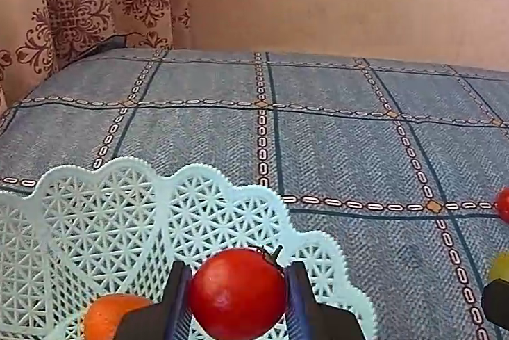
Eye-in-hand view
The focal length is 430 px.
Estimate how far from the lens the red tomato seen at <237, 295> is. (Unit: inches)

From the viewpoint of this photo, the red tomato seen at <237, 295> is 4.2 inches away.

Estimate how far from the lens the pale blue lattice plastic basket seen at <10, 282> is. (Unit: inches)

From the viewpoint of this photo, the pale blue lattice plastic basket seen at <10, 282> is 8.0 inches away.

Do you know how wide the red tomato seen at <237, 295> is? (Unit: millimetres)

Width-wise, the red tomato seen at <237, 295> comes in at 26 millimetres.

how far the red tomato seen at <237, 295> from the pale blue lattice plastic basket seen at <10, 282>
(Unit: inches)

The red tomato seen at <237, 295> and the pale blue lattice plastic basket seen at <10, 282> are 6.2 inches apart.

